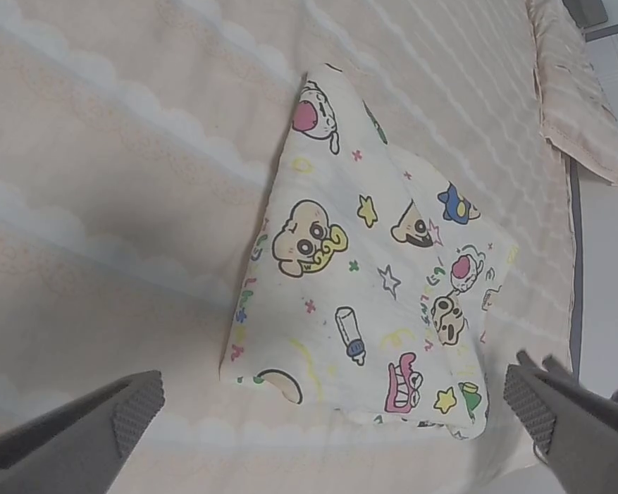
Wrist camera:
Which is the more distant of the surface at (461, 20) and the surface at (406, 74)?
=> The surface at (461, 20)
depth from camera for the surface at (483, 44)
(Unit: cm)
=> Roughly 52.6 centimeters
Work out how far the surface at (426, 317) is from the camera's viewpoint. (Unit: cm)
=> Roughly 27.8 centimeters
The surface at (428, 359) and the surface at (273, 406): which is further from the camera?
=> The surface at (428, 359)
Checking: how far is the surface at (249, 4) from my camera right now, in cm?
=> Roughly 21.4 centimeters
